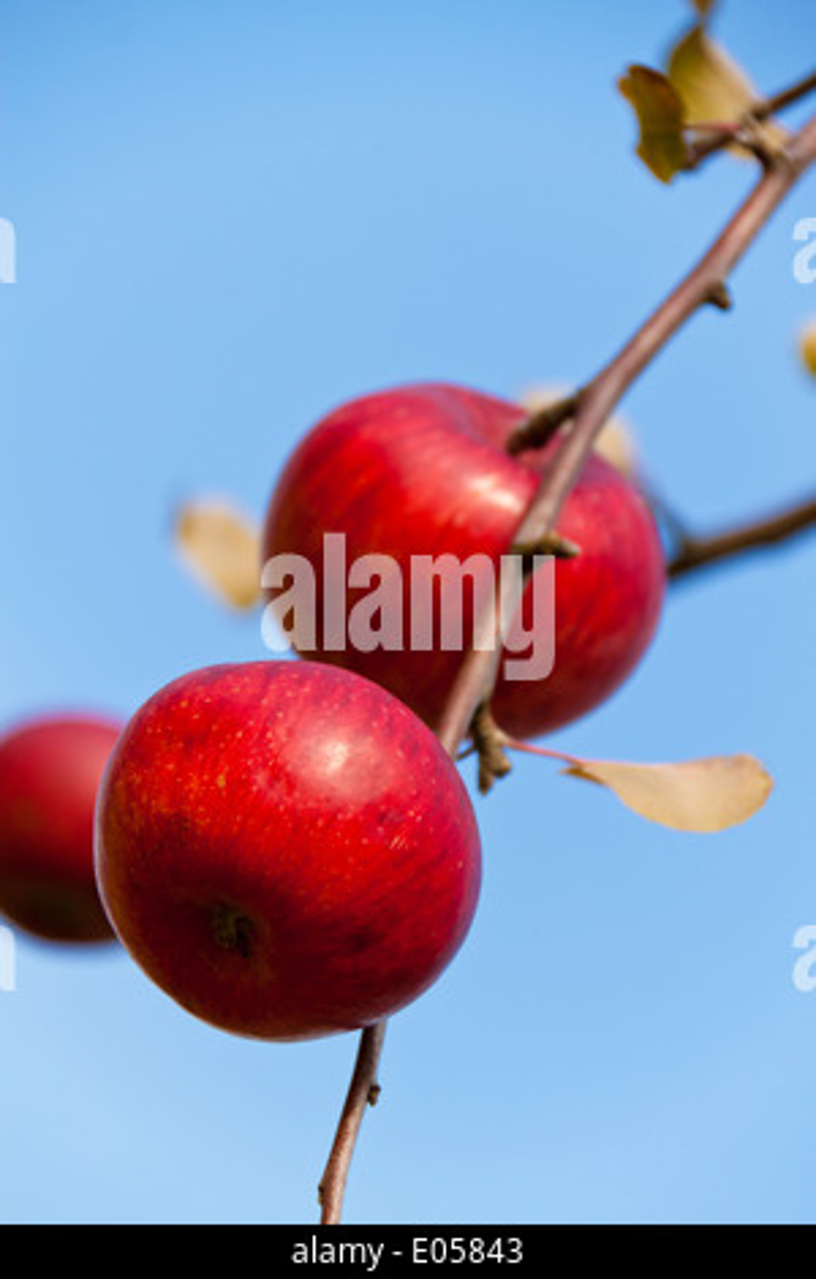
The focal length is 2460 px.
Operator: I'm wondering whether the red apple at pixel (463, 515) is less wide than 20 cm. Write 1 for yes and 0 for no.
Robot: 1
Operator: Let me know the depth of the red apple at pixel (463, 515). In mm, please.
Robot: 478 mm
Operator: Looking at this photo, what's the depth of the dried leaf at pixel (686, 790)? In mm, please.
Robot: 411 mm
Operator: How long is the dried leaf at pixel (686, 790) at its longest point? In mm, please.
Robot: 34 mm
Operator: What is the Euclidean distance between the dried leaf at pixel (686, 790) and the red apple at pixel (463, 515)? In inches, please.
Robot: 3.6 in
